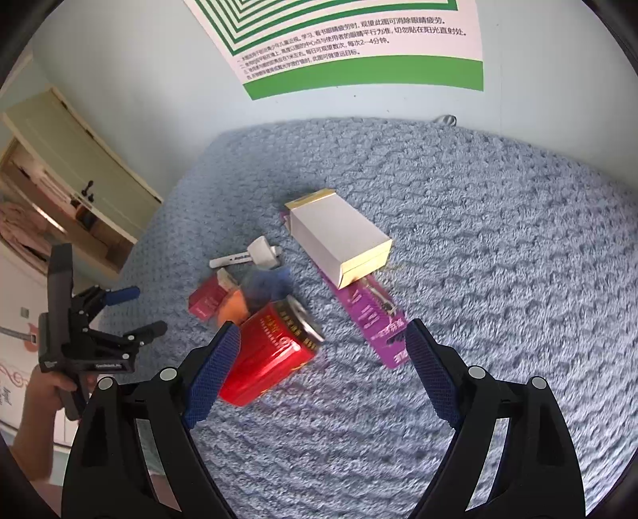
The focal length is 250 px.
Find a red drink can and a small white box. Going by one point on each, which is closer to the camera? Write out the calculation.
Red drink can: at (282, 337), depth ≈ 18.2 cm
Small white box: at (346, 246), depth ≈ 22.0 cm
Depths: 18.2 < 22.0
Closer to the camera: red drink can
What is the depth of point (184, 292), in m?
0.338
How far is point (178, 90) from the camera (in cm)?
50.7
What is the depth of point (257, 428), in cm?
20.6
